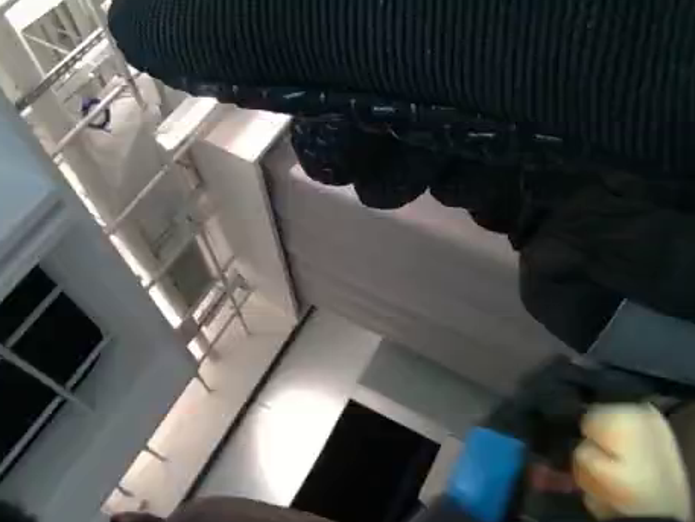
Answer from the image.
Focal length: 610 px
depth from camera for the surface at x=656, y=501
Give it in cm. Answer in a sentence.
The photo places the surface at x=656, y=501 at a depth of 26.4 cm.
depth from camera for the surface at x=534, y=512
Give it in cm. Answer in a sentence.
The photo places the surface at x=534, y=512 at a depth of 29.0 cm.
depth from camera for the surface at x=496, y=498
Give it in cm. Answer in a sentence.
The photo places the surface at x=496, y=498 at a depth of 29.7 cm.
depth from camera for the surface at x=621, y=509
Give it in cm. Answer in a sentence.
The photo places the surface at x=621, y=509 at a depth of 26.9 cm.
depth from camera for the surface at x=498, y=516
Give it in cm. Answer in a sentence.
The photo places the surface at x=498, y=516 at a depth of 29.3 cm.
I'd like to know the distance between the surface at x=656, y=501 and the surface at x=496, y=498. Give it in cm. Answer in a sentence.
The distance from the surface at x=656, y=501 to the surface at x=496, y=498 is 7.3 cm.
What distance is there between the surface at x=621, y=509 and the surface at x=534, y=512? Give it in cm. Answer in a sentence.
From the surface at x=621, y=509 to the surface at x=534, y=512 it is 4.1 cm.
